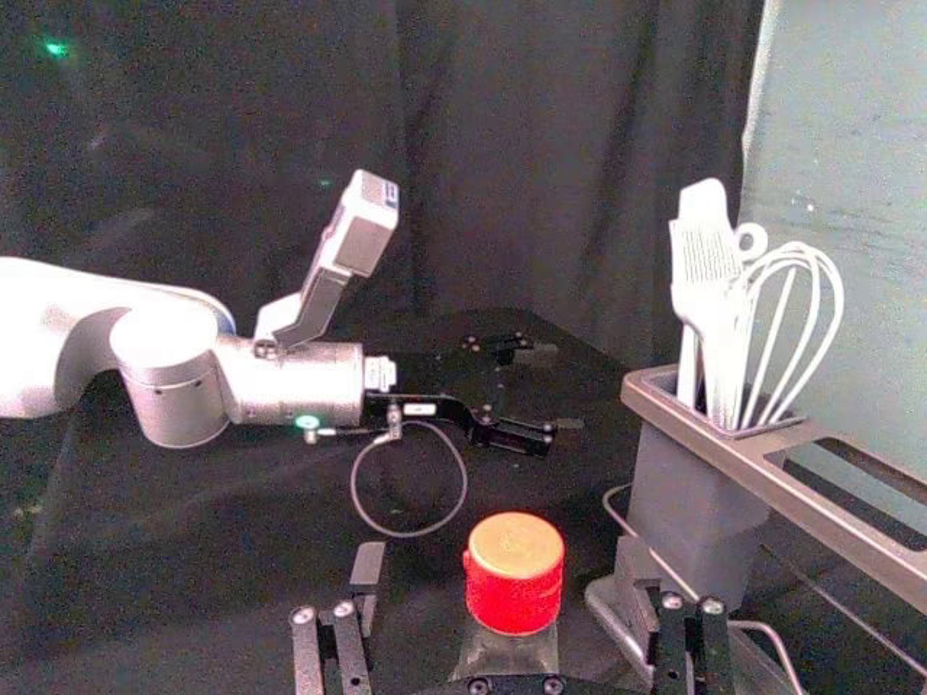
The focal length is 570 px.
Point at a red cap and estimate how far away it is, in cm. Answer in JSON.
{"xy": [514, 578], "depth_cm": 15.9}
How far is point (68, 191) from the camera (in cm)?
64.9
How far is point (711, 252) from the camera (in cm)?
26.7
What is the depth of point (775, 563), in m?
0.404
